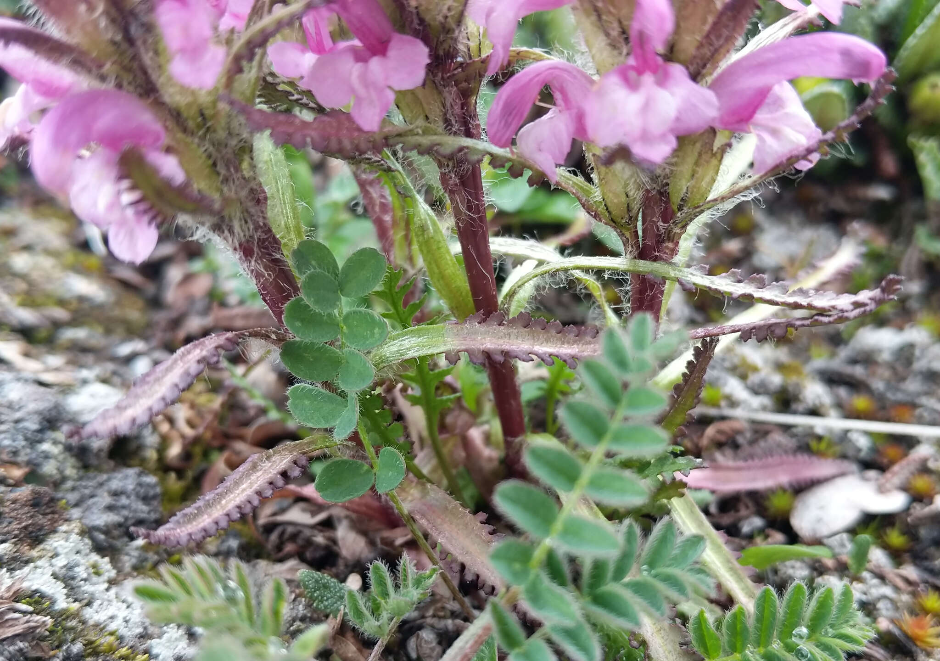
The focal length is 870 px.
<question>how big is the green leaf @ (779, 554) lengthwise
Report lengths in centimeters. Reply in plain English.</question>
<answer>Measured along its longest side, the green leaf @ (779, 554) is about 1.5 cm.</answer>
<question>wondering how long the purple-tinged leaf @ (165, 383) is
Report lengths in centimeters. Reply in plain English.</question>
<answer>The physical length of the purple-tinged leaf @ (165, 383) comes to roughly 2.8 cm.</answer>
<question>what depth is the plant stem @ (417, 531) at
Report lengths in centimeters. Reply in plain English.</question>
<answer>The distance from the camera to the plant stem @ (417, 531) is 11.9 cm.</answer>
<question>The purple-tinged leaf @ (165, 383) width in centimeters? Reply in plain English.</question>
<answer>The purple-tinged leaf @ (165, 383) is roughly 0.5 cm across.</answer>
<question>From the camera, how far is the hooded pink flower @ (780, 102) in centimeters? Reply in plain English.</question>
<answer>The depth of the hooded pink flower @ (780, 102) is 11.6 cm.</answer>
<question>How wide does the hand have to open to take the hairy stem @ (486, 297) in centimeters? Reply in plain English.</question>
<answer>The breadth of the hairy stem @ (486, 297) is about 0.3 cm.</answer>
